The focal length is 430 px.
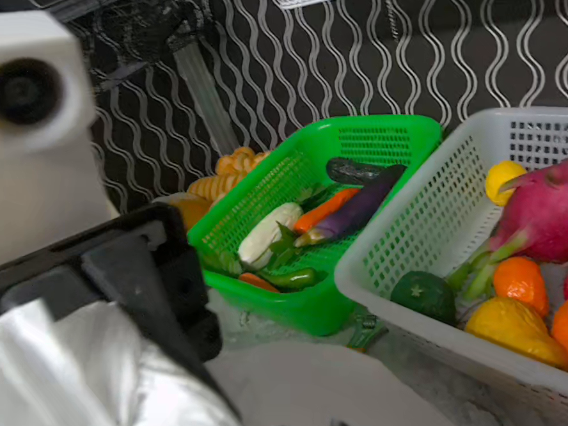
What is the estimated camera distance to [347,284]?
0.406m

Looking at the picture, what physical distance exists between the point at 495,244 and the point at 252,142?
1.982 feet

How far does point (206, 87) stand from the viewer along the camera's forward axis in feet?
2.954

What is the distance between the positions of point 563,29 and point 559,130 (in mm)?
109

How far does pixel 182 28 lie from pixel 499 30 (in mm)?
532

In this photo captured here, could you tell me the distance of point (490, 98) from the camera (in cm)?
55.8

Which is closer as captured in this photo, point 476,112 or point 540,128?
point 540,128

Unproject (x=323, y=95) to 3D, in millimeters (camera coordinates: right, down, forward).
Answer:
(70, -193, 743)

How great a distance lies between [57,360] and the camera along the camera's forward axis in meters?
0.111

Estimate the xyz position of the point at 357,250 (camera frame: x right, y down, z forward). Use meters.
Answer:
(0.076, 0.035, 0.435)

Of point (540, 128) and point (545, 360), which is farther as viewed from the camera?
point (540, 128)

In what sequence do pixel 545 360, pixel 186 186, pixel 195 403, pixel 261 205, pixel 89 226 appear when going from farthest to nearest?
pixel 186 186, pixel 261 205, pixel 545 360, pixel 89 226, pixel 195 403

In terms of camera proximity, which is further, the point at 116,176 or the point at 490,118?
the point at 116,176

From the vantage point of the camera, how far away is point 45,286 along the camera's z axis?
0.140 metres

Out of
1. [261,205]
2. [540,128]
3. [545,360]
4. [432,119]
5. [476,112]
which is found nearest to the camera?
[545,360]

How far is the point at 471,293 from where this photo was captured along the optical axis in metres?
0.437

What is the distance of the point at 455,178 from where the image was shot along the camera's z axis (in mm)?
533

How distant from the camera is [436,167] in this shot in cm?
51.1

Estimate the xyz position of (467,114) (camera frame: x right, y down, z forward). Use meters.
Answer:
(0.262, -0.132, 0.591)

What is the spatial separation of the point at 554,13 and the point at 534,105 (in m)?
0.106

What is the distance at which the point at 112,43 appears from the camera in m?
0.769

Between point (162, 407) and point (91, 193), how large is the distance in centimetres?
9.0

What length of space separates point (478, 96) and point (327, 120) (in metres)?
0.257
